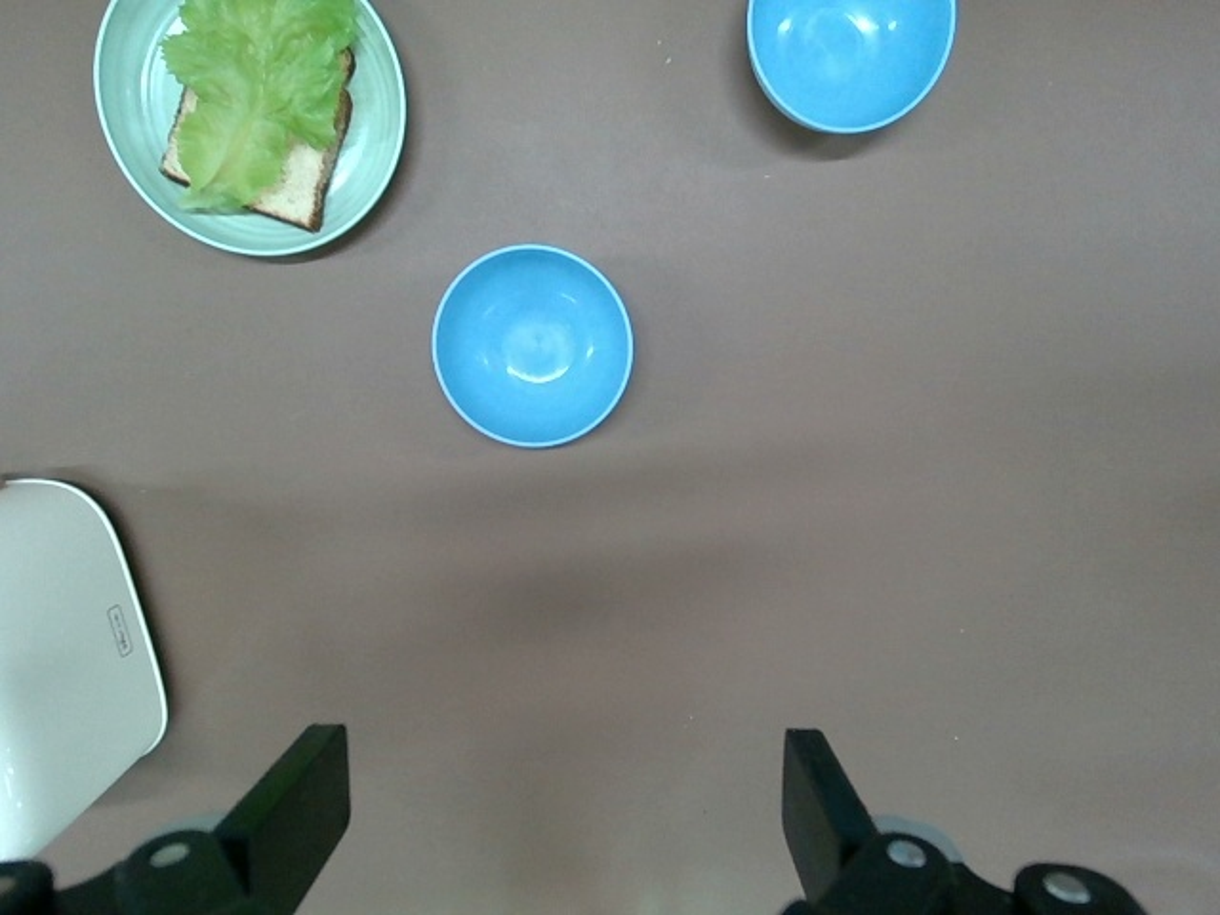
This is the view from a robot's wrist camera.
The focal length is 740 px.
Set the gripper width for the small round matte blue bowl at (530, 332): how wide is it?
(1) 135 millimetres (2) 82 millimetres

1

If you measured straight from the small round matte blue bowl at (530, 332) to the plate at (138, 94) with a ruler, what would you get?
(1) 520 millimetres (2) 1514 millimetres (3) 305 millimetres (4) 888 millimetres

3

